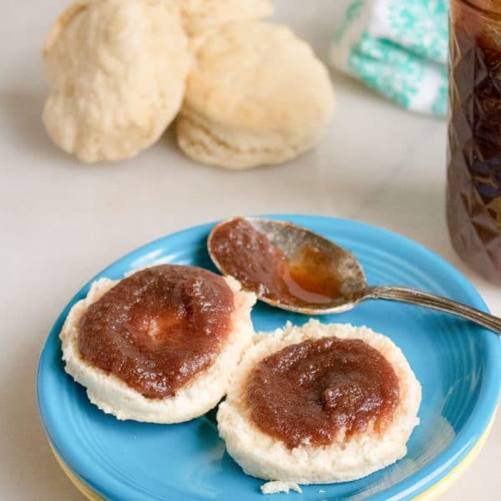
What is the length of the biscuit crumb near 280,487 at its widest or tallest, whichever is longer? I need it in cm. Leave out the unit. 1.1
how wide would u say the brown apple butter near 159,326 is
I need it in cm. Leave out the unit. 5.3
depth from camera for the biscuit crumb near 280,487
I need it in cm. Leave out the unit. 38.6
